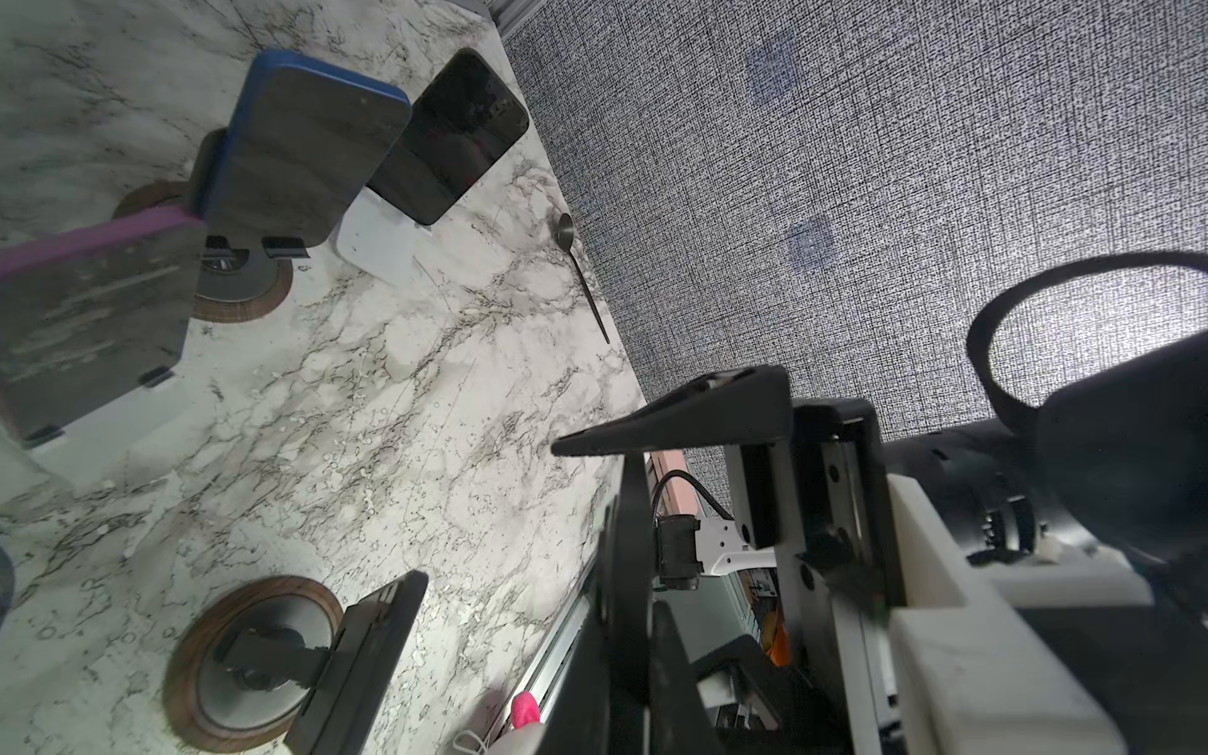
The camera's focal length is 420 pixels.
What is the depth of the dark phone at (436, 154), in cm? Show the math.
True size ≈ 14.4 cm
Edges: (393, 205), (501, 80)
Size in the image = √((501 − 393)² + (205 − 80)²) = 165 px
Depth = focal length × true size ÷ size in the image = 420 × 14.4 ÷ 165 = 36.7 cm
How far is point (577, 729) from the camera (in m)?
0.061
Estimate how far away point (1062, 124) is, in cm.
50.4
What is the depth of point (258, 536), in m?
0.291
